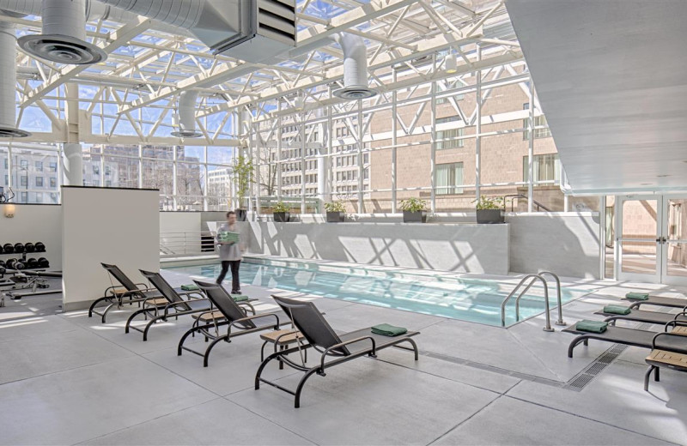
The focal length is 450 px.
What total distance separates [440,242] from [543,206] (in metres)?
2.94

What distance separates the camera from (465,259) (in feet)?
41.5

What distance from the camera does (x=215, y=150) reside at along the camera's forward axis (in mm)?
23578

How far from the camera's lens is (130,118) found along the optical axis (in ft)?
60.8

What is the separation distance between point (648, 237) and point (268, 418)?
1062 cm

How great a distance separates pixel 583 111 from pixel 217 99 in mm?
20797

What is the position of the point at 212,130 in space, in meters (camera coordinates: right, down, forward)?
(-6.67, -4.70, 23.06)

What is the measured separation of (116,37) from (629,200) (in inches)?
488

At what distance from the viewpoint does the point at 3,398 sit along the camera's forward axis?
12.7 feet

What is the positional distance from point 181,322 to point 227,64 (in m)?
8.28

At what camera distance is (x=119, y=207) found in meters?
8.27

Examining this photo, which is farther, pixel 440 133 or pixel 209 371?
pixel 440 133

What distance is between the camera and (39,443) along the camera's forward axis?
3.10 metres

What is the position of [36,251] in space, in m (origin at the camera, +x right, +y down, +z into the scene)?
(-7.83, 0.73, 11.55)

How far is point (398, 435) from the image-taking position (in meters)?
3.21

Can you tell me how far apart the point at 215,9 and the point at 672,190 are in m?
9.08

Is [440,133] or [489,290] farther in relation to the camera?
[440,133]

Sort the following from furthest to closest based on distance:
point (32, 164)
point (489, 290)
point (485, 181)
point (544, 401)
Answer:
point (32, 164) > point (485, 181) > point (489, 290) > point (544, 401)

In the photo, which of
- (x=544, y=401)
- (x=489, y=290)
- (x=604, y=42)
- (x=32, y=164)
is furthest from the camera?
(x=32, y=164)

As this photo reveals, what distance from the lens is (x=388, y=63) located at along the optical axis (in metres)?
13.0

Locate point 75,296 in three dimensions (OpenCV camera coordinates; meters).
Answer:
(-4.55, 1.25, 7.71)

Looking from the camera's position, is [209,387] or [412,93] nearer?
[209,387]

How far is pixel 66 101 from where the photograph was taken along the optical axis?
57.7 ft
